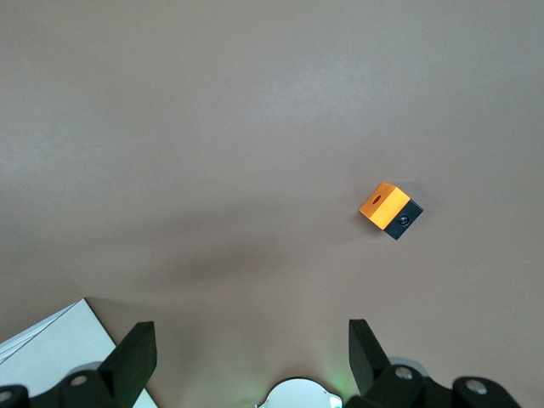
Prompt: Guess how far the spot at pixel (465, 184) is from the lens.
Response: approximately 62.0 centimeters

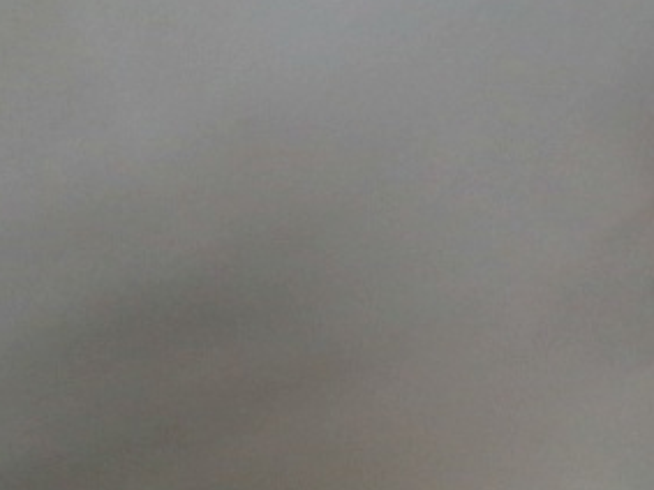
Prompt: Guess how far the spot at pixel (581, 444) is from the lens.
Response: approximately 56.7 centimeters

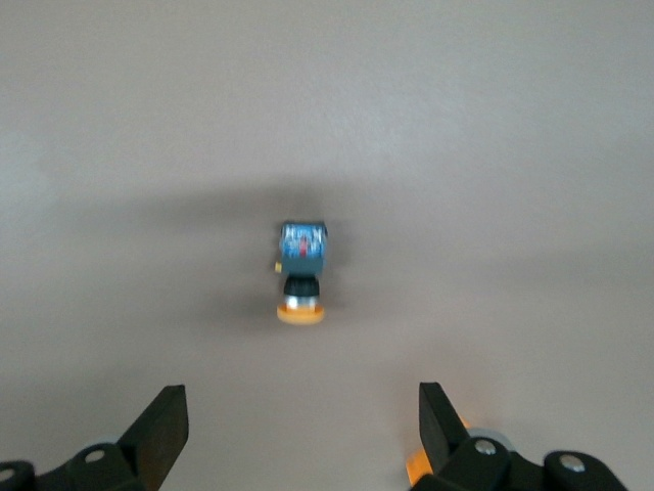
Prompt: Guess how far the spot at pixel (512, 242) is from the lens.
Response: approximately 32.7 centimeters

